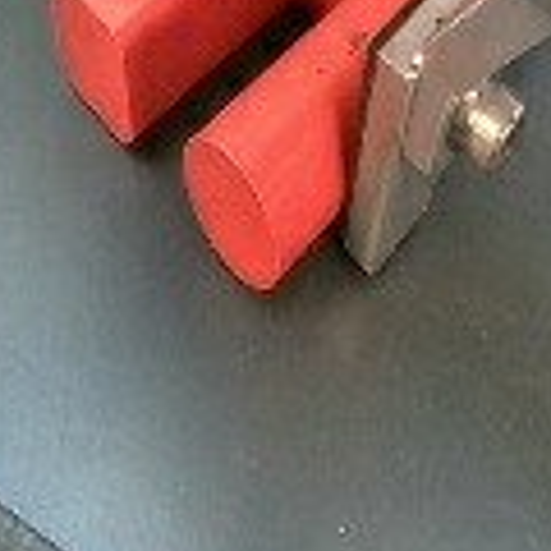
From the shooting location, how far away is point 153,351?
12.6 centimetres

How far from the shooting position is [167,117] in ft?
0.490

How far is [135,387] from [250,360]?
20mm

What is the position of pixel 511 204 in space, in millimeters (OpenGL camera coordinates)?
(47, 11, -147)

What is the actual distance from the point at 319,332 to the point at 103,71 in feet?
0.188

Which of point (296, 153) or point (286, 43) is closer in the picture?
point (296, 153)

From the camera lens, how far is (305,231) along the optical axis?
12.8cm

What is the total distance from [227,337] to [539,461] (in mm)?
55

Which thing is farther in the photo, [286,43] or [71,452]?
[286,43]

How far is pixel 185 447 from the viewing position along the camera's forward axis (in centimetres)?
12.0

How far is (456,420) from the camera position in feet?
0.413

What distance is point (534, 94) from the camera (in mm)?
160

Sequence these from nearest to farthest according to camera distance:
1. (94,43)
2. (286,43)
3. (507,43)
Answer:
(507,43) → (94,43) → (286,43)

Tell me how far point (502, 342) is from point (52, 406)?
8.0cm

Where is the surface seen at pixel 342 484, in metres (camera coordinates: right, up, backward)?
(0.011, -0.025, -0.119)

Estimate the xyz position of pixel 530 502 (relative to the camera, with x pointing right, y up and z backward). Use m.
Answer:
(0.041, -0.027, -0.121)

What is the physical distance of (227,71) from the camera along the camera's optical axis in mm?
157

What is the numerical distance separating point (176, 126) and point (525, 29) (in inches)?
2.83

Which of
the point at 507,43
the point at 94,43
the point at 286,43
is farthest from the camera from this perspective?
the point at 286,43

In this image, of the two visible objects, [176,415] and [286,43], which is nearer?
[176,415]

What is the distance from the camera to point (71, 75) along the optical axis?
0.147 meters

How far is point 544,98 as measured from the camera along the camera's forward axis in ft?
0.524
